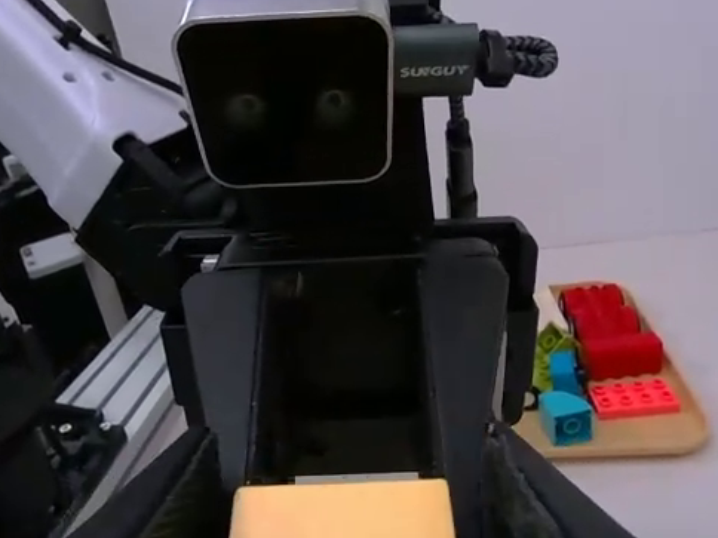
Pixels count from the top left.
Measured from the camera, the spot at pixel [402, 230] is 15 cm away.
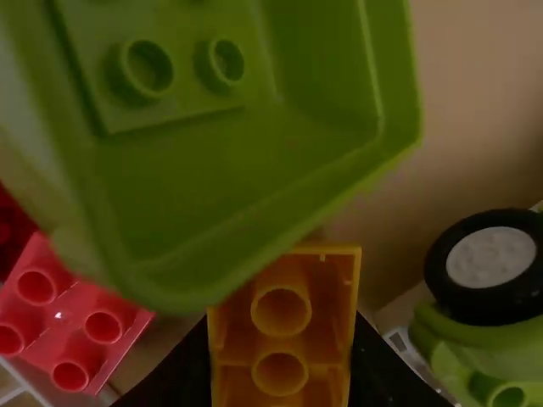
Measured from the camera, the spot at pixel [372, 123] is 7 cm away.
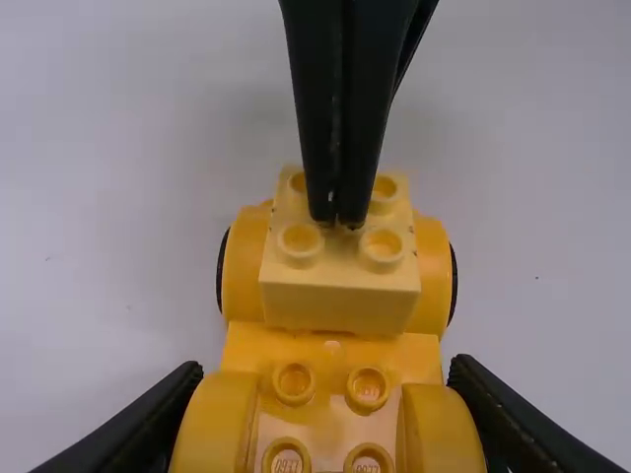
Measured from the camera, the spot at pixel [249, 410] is 8 cm away.
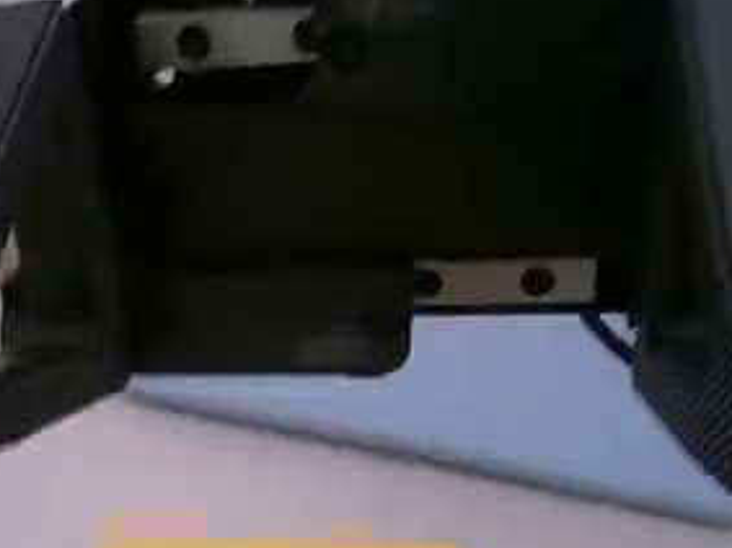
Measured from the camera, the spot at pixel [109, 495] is 50 cm away.
